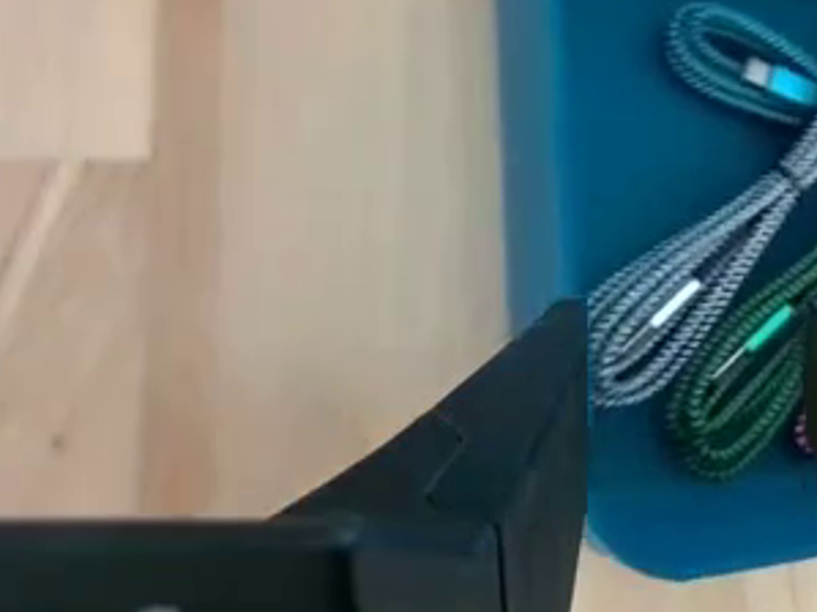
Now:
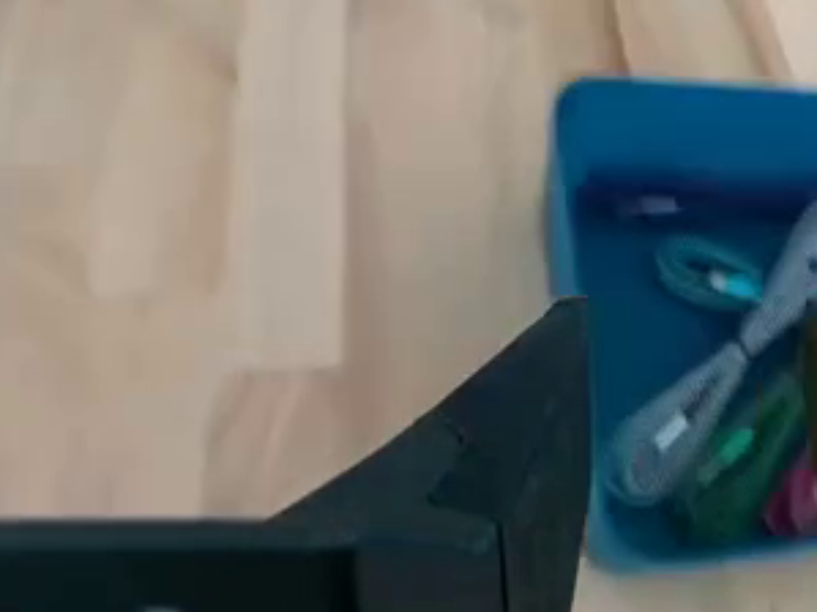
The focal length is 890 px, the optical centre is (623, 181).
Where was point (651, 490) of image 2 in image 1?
[636, 384]
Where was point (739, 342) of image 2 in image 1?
[783, 173]
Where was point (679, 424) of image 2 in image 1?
[685, 292]
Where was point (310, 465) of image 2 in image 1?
[84, 323]
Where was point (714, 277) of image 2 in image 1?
[755, 68]
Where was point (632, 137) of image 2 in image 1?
out of view
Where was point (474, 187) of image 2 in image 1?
out of view
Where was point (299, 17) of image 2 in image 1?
out of view
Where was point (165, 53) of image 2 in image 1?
out of view
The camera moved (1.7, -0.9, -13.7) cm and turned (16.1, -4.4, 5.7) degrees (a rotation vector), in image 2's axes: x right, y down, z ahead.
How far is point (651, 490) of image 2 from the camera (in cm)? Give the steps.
In image 1: (636, 384)
Lens distortion: small
With the camera's turn undone = (636, 384) rotated by (-16.1, 4.4, -5.7) degrees = (746, 669)
Parallax in y = 669 - 490 = 179 px
Pixels from centre = 669 - 181 = 488 px
Depth = (focal length · move down - pixels from centre · move ahead) / parallax = (890 · (-0.9) - 488 · (-13.7)) / 179 = (-801 - (-6685.6)) / 179 = 5884.6 / 179 = 32.9 cm
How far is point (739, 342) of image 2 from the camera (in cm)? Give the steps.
In image 1: (783, 173)
Lens distortion: small
With the camera's turn undone = (783, 173) rotated by (-16.1, 4.4, -5.7) degrees = (873, 410)
Parallax in x = 873 - 739 = 134 px
Pixels from centre = 873 - 623 = 250 px
Depth = (focal length · move right - pixels from centre · move ahead) / parallax = (890 · 1.7 - 250 · (-13.7)) / 134 = (1513 - (-3425)) / 134 = 4938 / 134 = 36.9 cm
